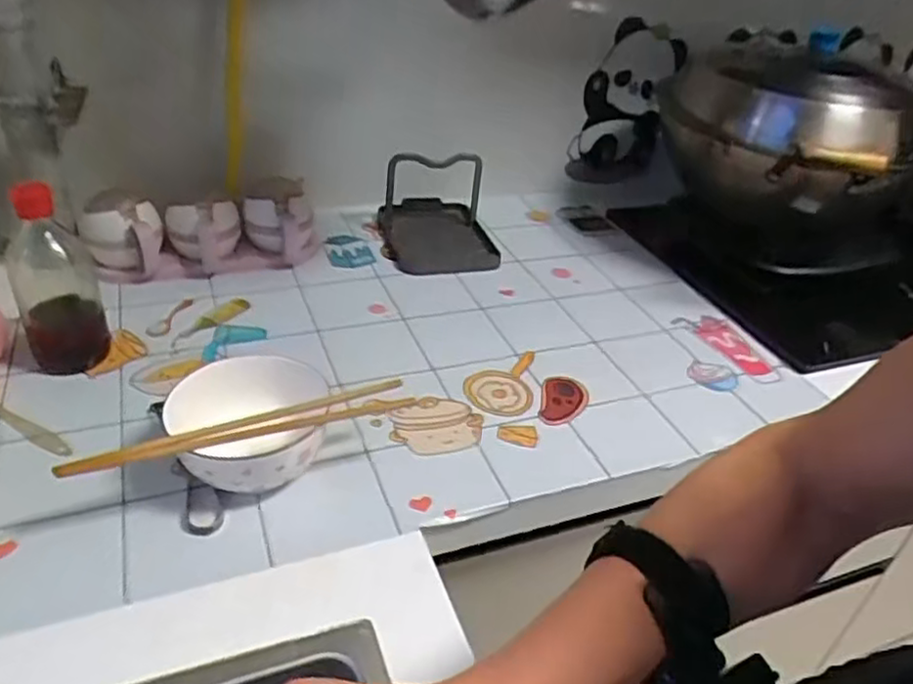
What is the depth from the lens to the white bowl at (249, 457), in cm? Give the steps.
Edge pixels: (163, 428), (325, 428)
True size across the line of sight ~ 13.6 cm
Size in pixels = 325 - 163 = 162 px
Focal length ~ 690 px
Distance from the camera = focal length * true size / size in pixels = 690 * 13.6 / 162 = 57.9 cm
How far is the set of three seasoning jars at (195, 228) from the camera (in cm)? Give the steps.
Edge pixels: (94, 258), (319, 239)
True size across the line of sight ~ 28.0 cm
Size in pixels = sqrt((319 - 94)**2 + (258 - 239)**2) = 226 px
Distance from the camera = focal length * true size / size in pixels = 690 * 28.0 / 226 = 85.5 cm
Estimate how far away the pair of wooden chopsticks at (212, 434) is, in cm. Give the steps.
Edge pixels: (52, 473), (400, 386)
True size across the line of sight ~ 27.4 cm
Size in pixels = sqrt((400 - 52)**2 + (473 - 386)**2) = 359 px
Distance from the camera = focal length * true size / size in pixels = 690 * 27.4 / 359 = 52.7 cm
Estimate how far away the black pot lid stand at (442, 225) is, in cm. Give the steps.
Edge pixels: (384, 249), (498, 249)
True size across the line of sight ~ 15.8 cm
Size in pixels = 498 - 384 = 114 px
Distance from the camera = focal length * true size / size in pixels = 690 * 15.8 / 114 = 95.6 cm
